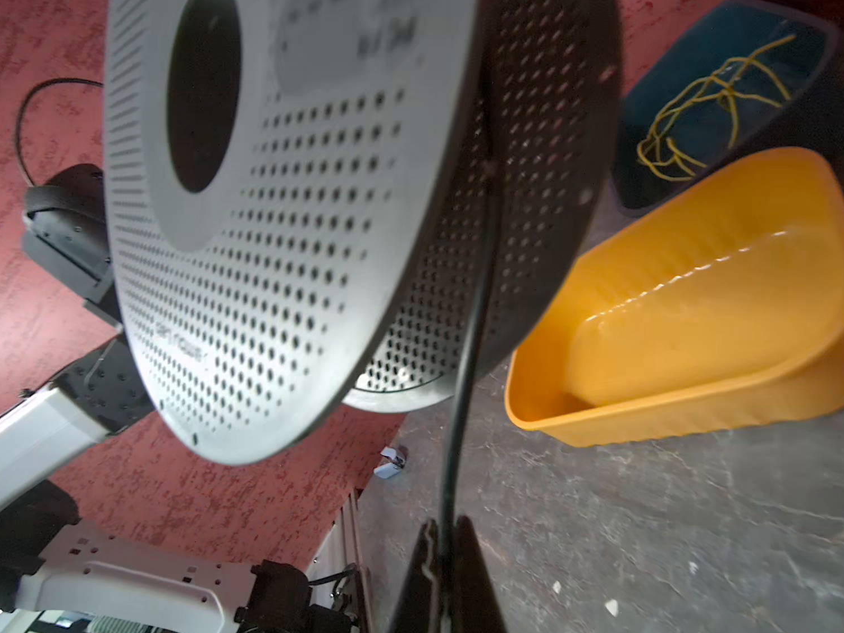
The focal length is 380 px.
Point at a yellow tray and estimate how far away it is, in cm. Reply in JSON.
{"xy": [710, 323], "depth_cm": 28.6}
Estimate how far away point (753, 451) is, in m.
0.23
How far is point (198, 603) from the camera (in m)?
0.38
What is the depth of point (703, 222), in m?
0.29
